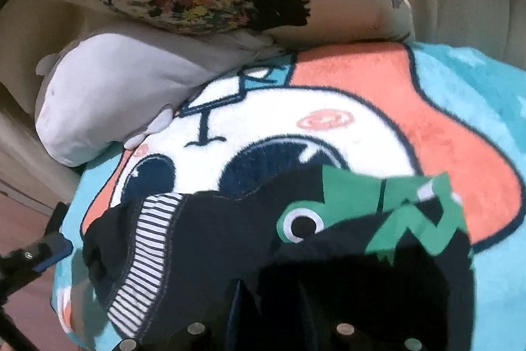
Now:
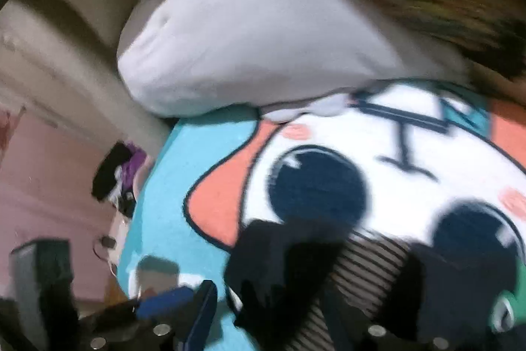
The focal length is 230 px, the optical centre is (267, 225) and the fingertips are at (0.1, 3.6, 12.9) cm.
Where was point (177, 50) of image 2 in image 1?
[61, 113]
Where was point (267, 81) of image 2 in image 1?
[110, 121]
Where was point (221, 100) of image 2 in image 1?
[95, 144]
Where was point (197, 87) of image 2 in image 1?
[76, 138]
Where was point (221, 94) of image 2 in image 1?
[92, 139]
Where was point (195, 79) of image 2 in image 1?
[73, 132]
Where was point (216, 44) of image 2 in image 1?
[78, 104]
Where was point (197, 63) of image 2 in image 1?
[70, 120]
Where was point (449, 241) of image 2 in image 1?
[234, 181]
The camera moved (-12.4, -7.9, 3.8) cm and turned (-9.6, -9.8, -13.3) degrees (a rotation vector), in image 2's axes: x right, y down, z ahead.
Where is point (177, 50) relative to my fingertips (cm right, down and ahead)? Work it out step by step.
Same point in image 1: (61, 113)
Lens distortion: too large to triangulate
Depth ≈ 16.6 cm
Right of the camera ≈ -9.0 cm
Down from the camera ≈ -17.4 cm
Offset = (right, down, depth) - fingertips = (-9.0, -17.4, 16.6) - (0.1, 3.6, 12.9) = (-9.1, -21.0, 3.7) cm
If I closed now, would that point be between the fingertips? no
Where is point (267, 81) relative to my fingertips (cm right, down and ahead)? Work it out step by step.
Same point in image 1: (110, 121)
Lens distortion: too large to triangulate
Depth ≈ 18.7 cm
Right of the camera ≈ -0.1 cm
Down from the camera ≈ -13.6 cm
Offset = (right, down, depth) - fingertips = (-0.1, -13.6, 18.7) - (0.1, 3.6, 12.9) = (-0.2, -17.2, 5.8) cm
If I closed now, would that point be between the fingertips? no
